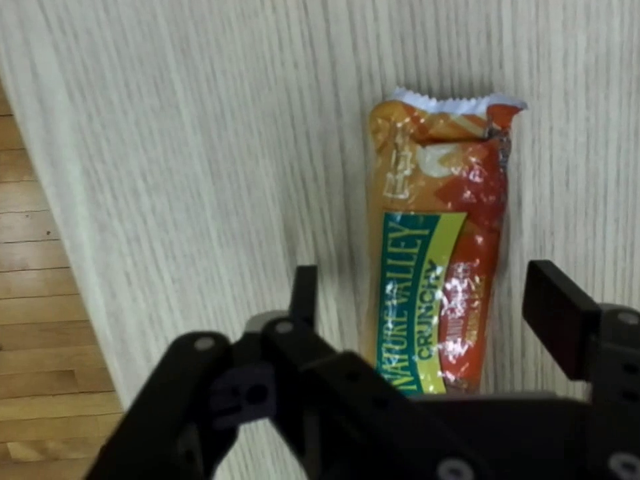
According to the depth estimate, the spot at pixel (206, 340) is 11cm from the camera.
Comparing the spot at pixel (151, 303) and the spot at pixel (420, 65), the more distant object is the spot at pixel (151, 303).
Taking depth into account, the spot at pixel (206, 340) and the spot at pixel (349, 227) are 7cm apart.
